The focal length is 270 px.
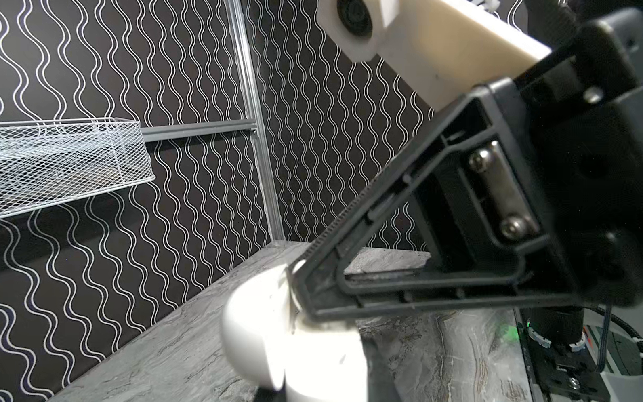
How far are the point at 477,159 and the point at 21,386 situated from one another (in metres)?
0.753

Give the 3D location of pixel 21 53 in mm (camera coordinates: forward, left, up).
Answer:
(491, 525, 240)

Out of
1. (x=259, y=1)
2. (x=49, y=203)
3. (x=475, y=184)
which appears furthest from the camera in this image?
(x=259, y=1)

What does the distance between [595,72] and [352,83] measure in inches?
29.04

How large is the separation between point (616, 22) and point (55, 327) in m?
0.772

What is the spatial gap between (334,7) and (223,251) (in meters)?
0.828

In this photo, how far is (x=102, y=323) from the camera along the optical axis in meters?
0.582

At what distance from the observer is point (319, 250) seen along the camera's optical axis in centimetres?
8.4

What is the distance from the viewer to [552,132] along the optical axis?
7.6 cm

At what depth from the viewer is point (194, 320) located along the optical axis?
2.036ft

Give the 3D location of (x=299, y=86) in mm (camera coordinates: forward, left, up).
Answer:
(842, 66, 332)

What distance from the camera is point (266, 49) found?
0.868 m

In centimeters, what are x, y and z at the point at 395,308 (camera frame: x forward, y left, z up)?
(8.4, -2.3, -3.1)

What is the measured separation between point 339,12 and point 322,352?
122 mm

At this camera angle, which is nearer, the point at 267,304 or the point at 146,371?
the point at 267,304

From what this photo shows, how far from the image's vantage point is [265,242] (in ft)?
3.337

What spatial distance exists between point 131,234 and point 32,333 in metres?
0.215

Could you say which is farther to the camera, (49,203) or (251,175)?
(251,175)

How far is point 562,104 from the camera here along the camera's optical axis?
0.246ft

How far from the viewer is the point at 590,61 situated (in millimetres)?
67

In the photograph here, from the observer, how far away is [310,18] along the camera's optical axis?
0.762m

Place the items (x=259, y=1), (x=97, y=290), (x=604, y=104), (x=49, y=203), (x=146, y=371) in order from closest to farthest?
(x=604, y=104)
(x=49, y=203)
(x=146, y=371)
(x=97, y=290)
(x=259, y=1)

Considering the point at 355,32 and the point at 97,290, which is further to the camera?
the point at 97,290
